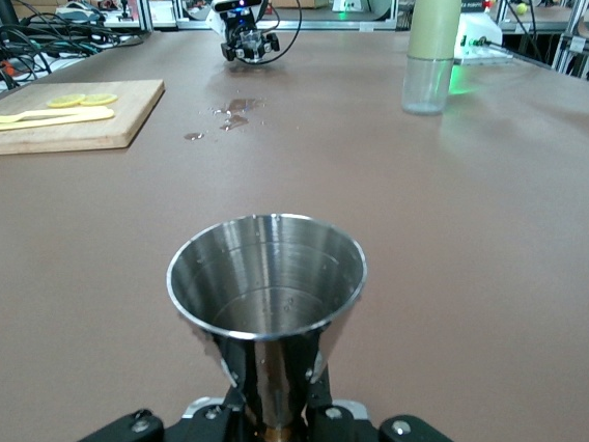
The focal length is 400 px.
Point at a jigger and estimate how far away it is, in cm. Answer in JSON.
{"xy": [267, 286], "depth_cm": 12.3}
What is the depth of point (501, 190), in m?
0.412
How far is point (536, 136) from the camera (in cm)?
55.8
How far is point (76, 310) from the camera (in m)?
0.259
